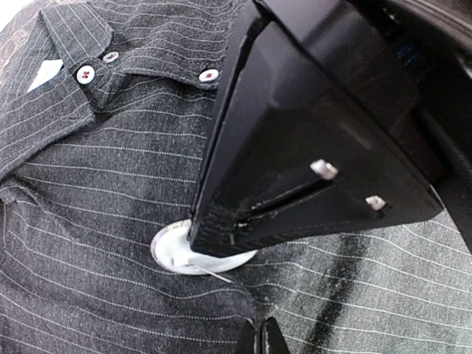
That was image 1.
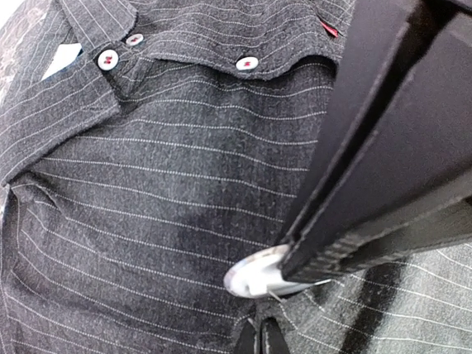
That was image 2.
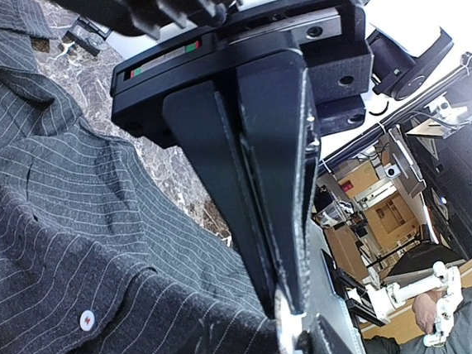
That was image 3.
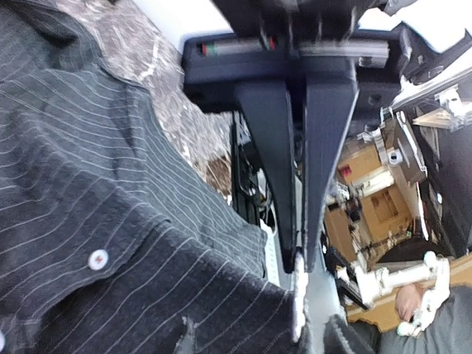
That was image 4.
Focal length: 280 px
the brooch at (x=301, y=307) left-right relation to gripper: Right.
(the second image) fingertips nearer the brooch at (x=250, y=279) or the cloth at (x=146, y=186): The brooch.
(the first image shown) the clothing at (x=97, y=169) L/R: Left.
